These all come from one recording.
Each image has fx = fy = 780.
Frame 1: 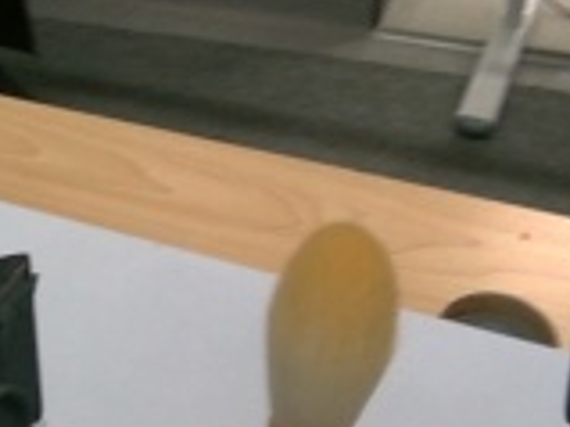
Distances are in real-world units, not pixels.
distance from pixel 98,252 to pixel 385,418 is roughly 15 centimeters
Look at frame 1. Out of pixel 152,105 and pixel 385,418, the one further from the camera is pixel 152,105.
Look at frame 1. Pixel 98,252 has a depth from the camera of 34 centimeters.
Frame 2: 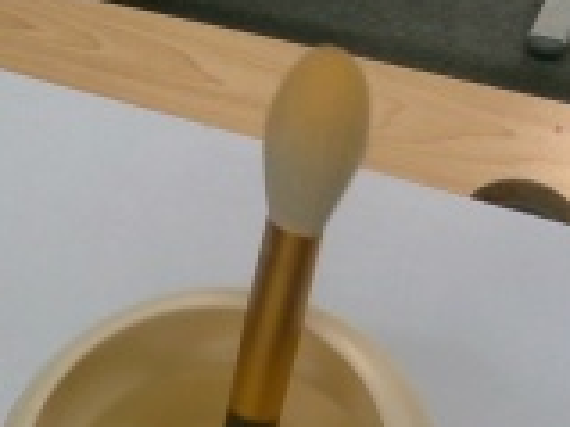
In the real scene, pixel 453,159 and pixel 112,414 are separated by 24 centimeters, point to point.
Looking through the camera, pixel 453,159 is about 38 centimeters away.
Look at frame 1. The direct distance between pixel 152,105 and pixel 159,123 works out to 6 centimeters.
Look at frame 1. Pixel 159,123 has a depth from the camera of 147 centimeters.
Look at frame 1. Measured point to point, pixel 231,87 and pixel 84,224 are 121 centimeters apart.
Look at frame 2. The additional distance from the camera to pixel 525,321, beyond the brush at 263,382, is 13 centimeters.
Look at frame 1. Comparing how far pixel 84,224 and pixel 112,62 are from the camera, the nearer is pixel 84,224.
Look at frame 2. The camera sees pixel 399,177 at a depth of 38 centimeters.
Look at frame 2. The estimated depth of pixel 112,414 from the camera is 20 centimeters.
